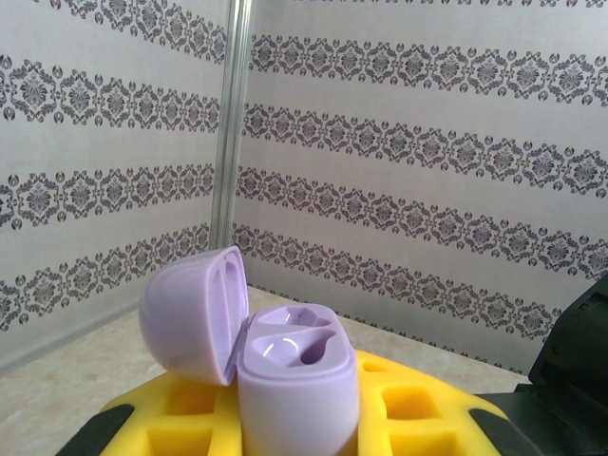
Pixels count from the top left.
Of the two, point 478,290 and point 554,109, the farther is point 478,290.
The Euclidean distance from point 478,290 to point 554,109 measures 32.4 centimetres.
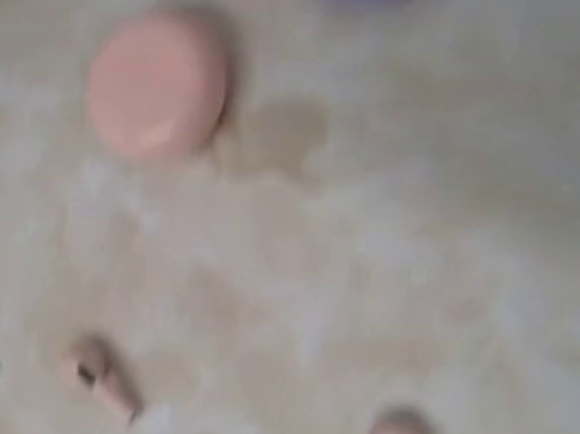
Of the two, point 478,411 and point 59,79, the farther is point 59,79.
The Euclidean distance from point 92,14 to point 487,409 measures 19.0 centimetres.
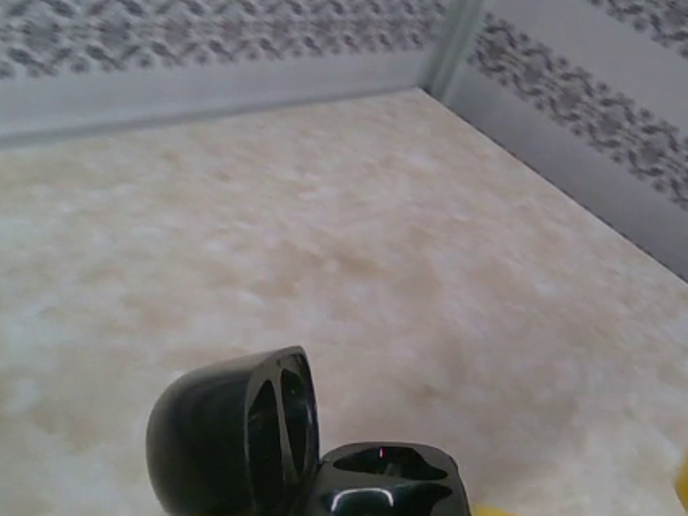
Of the two, point 392,424 and point 198,435, the farther is point 392,424.
The Euclidean distance from point 198,435 to point 617,170 measures 77.1 centimetres.
